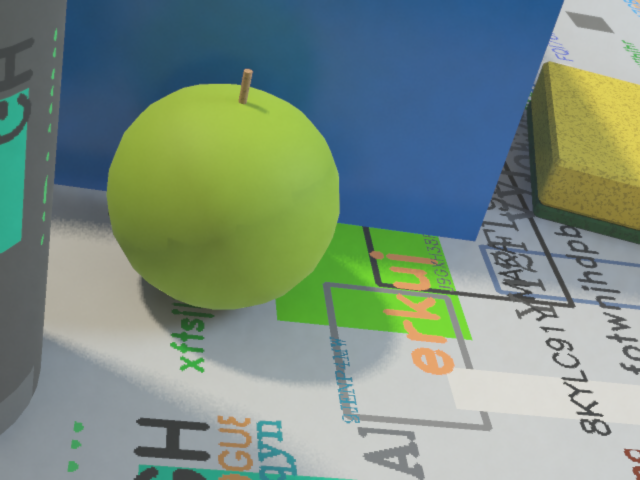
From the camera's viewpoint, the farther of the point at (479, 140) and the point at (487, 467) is the point at (479, 140).
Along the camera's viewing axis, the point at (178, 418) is 0.272 m out.
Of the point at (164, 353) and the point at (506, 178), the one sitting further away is the point at (506, 178).
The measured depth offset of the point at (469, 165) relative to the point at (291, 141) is 0.076 m.
